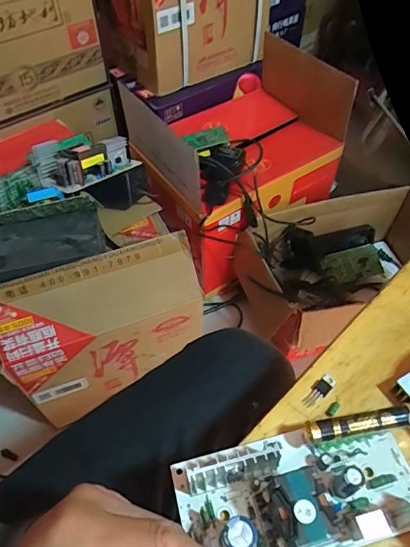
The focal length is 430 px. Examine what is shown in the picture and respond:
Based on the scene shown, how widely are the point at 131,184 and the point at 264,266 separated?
0.289m

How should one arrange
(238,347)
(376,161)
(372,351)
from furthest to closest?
(376,161)
(238,347)
(372,351)

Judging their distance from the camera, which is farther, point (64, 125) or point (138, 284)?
point (64, 125)

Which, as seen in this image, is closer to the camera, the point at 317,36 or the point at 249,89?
the point at 249,89

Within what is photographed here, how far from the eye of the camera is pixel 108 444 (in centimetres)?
36.0

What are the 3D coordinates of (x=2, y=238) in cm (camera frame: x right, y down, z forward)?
(-30.3, -5.3, 64.8)

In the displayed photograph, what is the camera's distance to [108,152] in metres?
0.709

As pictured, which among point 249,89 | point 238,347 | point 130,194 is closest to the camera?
point 238,347

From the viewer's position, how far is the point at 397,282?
1.217 ft

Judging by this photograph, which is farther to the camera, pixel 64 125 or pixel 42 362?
pixel 64 125

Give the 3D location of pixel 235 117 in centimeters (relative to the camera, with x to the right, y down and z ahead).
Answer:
(7.4, -37.3, 103.6)

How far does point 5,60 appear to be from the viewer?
853 millimetres

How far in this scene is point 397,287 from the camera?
36.7cm

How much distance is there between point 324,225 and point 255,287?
0.245 meters

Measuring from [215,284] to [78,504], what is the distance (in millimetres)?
793

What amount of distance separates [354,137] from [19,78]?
33.64 inches

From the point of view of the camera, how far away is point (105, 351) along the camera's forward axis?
691mm

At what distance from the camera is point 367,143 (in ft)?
3.932

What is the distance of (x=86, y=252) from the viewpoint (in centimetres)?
62.2

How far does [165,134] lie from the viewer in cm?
93.0

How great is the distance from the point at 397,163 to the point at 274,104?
0.401 metres

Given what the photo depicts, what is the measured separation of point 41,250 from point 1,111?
456 mm

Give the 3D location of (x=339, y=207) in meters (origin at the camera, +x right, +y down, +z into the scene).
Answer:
(0.295, -0.146, 0.950)
